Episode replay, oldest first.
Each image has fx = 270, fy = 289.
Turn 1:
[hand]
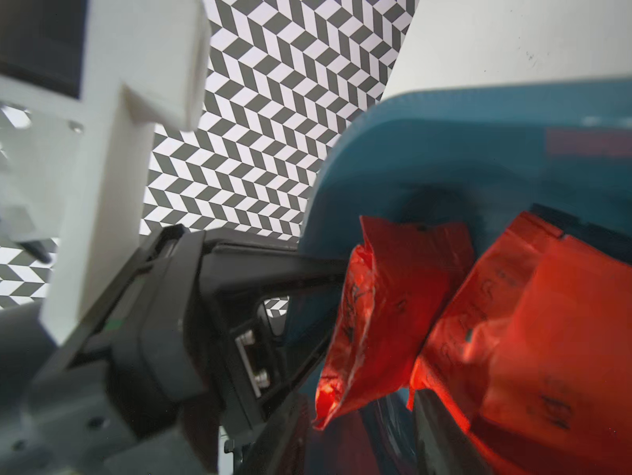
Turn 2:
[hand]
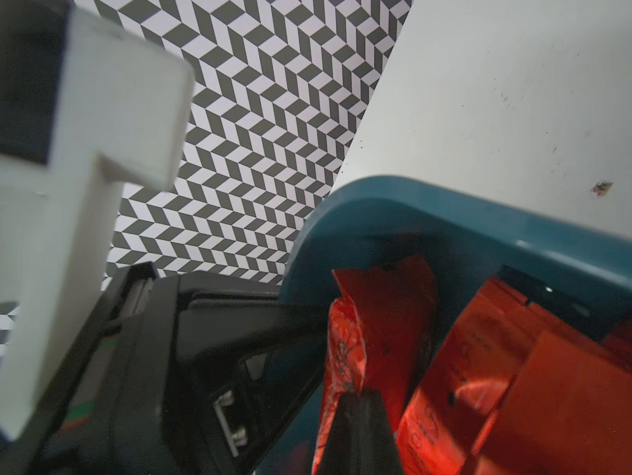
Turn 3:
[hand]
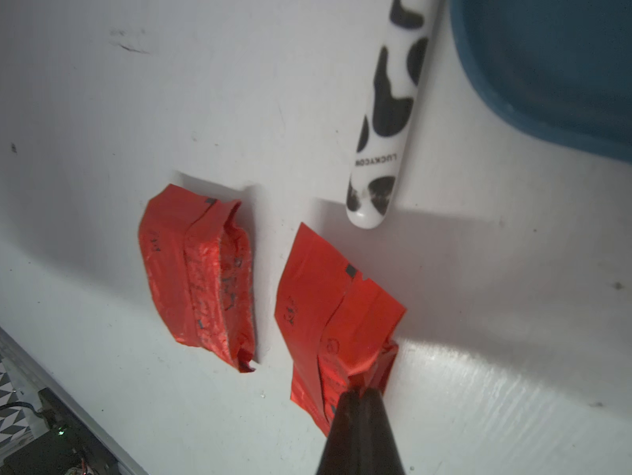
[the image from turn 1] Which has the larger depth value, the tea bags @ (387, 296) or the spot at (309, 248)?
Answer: The spot at (309, 248).
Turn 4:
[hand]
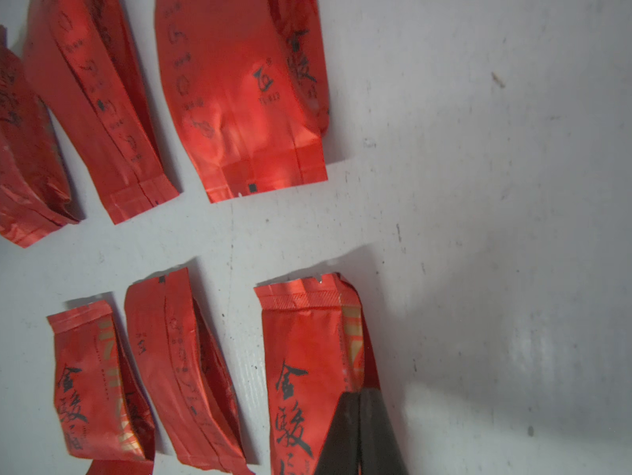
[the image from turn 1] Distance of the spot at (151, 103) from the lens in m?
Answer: Approx. 0.071 m.
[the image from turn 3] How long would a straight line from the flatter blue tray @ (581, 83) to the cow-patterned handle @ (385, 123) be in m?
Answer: Approx. 0.051 m.
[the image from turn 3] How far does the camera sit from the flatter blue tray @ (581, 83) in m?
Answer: Approx. 0.065 m.
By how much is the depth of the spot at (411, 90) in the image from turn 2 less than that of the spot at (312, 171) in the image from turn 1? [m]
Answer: 0.192 m.
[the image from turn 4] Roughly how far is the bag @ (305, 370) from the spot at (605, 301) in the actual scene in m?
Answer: Approx. 0.100 m.
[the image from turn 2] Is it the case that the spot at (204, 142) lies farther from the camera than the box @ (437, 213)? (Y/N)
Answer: Y.
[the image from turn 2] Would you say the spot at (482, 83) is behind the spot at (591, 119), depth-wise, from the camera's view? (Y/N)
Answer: Y.
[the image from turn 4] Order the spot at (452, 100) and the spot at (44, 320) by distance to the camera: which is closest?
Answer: The spot at (452, 100).
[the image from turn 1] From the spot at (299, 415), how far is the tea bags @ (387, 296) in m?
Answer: Approx. 0.046 m.
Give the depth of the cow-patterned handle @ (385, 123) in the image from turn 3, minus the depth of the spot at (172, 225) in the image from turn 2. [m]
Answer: -0.354 m.
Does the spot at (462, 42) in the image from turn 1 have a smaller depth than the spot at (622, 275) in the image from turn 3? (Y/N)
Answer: N.
